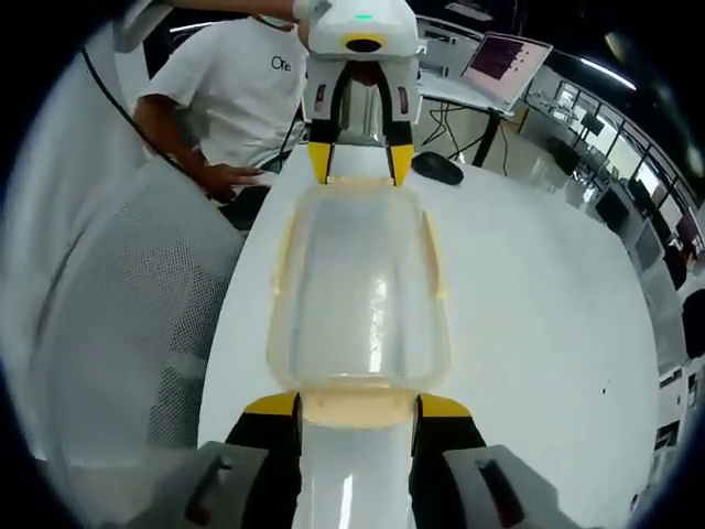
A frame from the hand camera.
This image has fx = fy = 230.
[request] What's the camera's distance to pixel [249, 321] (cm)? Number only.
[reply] 23.1
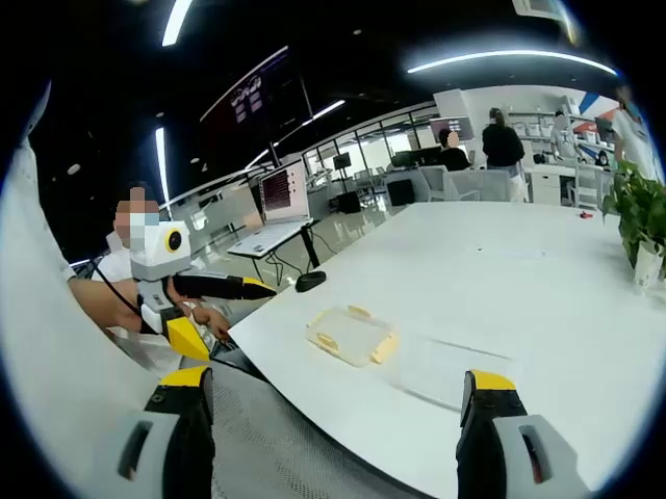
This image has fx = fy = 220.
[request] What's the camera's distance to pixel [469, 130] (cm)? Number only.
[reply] 211.6
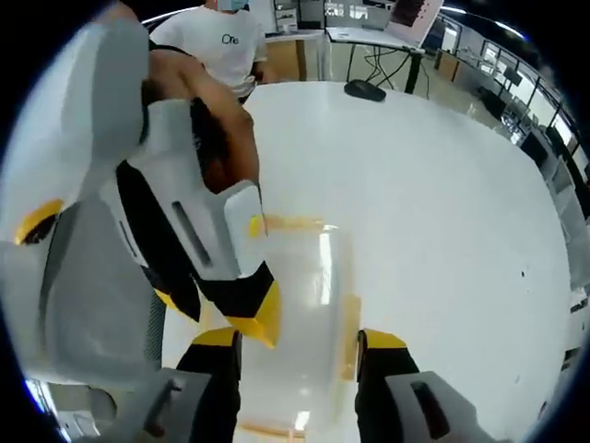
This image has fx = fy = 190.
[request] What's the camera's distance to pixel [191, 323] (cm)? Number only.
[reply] 19.6
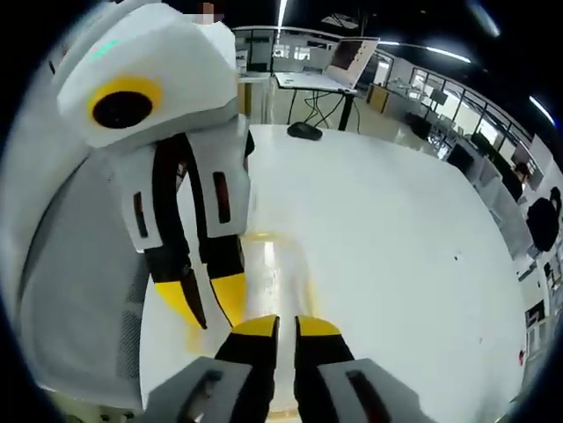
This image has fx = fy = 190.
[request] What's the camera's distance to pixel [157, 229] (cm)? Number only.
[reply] 8.8
